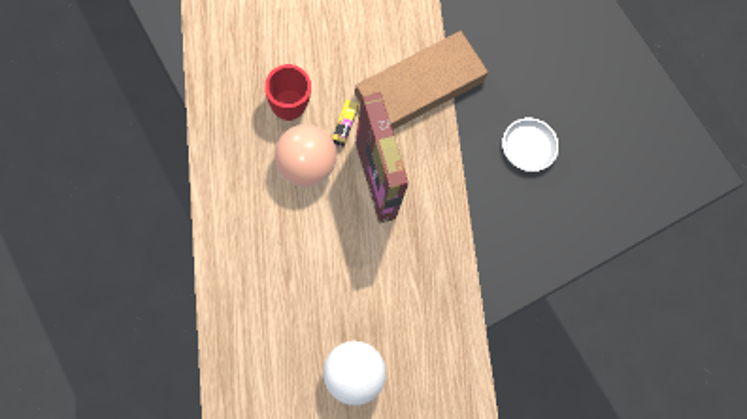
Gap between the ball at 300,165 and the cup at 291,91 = 0.017 m
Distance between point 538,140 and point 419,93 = 0.153 m
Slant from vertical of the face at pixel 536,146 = 90°
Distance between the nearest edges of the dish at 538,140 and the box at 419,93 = 0.064 m
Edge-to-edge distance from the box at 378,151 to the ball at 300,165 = 0.028 m
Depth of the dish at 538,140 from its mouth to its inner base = 0.011 m
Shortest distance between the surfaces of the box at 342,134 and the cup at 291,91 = 0.040 m
